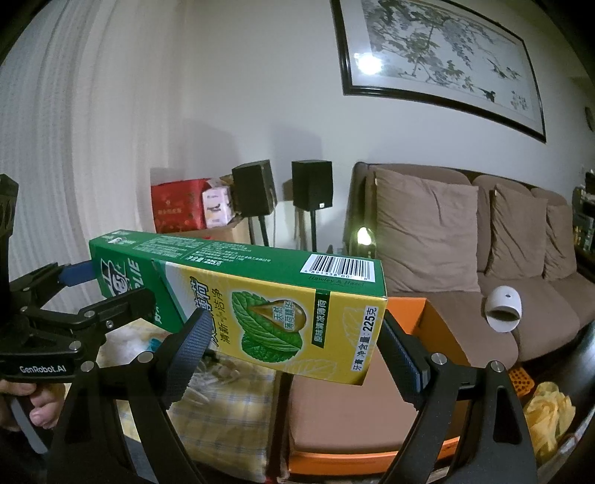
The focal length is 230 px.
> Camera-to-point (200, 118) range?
approx. 42.5 inches
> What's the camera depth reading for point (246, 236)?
approx. 41.6 inches
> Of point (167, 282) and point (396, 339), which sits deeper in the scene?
point (167, 282)
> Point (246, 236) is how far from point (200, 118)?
approx. 29.4 inches
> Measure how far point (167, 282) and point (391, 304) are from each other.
approx. 15.4 inches
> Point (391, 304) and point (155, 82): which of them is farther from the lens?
point (155, 82)
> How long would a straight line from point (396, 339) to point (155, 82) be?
approx. 48.0 inches
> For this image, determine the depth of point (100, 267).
approx. 5.7 inches
